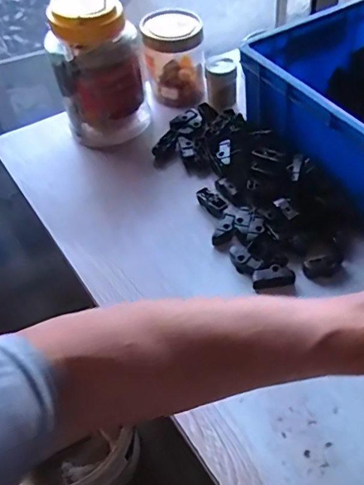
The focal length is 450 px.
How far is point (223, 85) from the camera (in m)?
0.631
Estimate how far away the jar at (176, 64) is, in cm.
66.1
